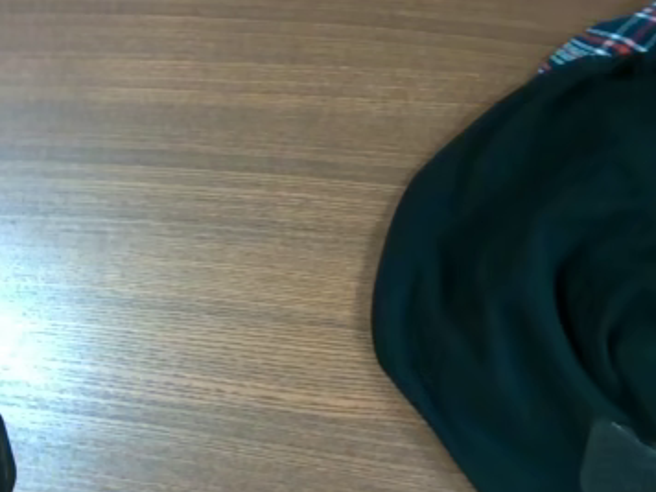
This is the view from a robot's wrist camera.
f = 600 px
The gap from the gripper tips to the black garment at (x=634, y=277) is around 22.7 cm.
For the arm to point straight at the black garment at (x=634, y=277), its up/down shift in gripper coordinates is 6.1 cm down.
